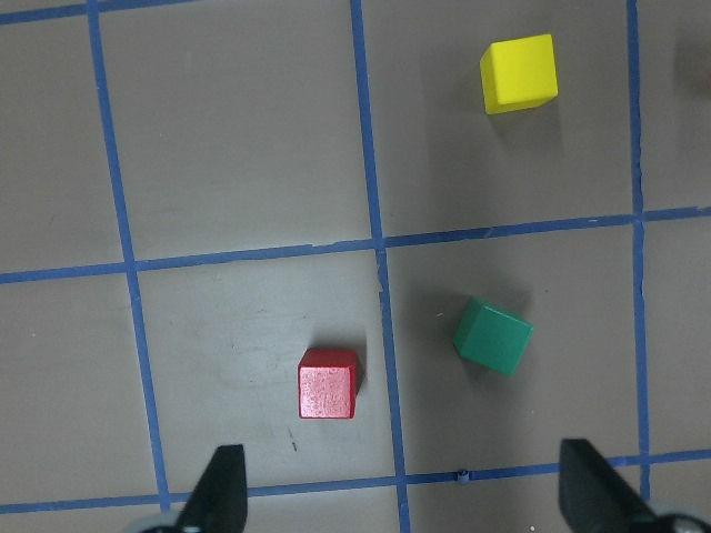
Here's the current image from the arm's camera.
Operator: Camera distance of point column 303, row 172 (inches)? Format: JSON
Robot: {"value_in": 18.9}
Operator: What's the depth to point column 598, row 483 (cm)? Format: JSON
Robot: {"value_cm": 12.1}
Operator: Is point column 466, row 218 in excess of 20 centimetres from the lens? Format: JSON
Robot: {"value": true}
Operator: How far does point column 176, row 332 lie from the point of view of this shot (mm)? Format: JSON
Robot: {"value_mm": 501}
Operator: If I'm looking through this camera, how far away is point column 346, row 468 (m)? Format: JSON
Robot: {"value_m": 0.515}
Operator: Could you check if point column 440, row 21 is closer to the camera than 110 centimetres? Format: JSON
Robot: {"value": true}
